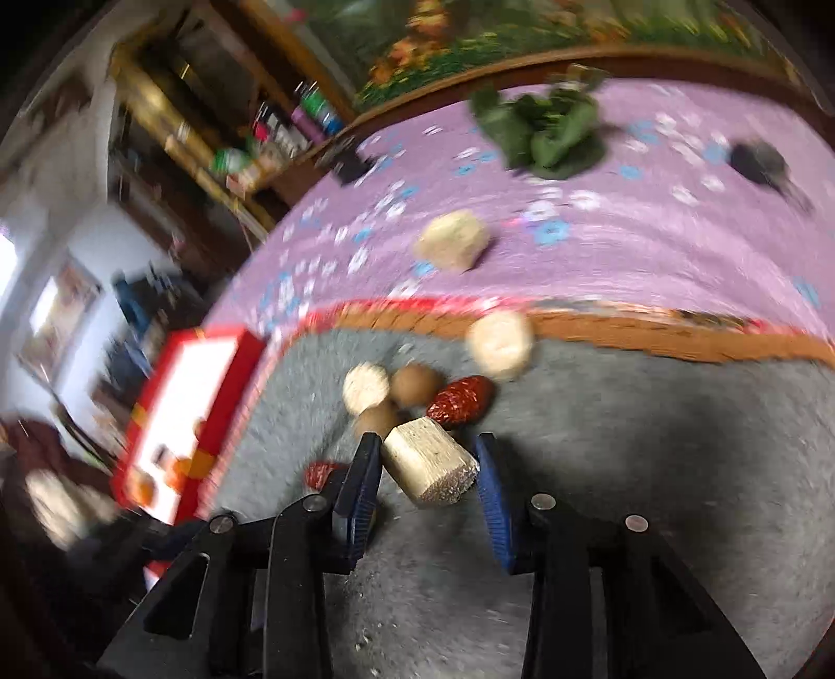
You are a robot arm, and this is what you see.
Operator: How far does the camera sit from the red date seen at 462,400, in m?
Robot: 0.131
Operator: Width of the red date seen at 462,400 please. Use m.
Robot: 0.019
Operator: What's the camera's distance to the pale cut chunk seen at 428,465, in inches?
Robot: 4.1
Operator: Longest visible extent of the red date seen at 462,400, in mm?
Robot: 31
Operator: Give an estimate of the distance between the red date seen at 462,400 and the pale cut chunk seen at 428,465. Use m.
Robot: 0.036
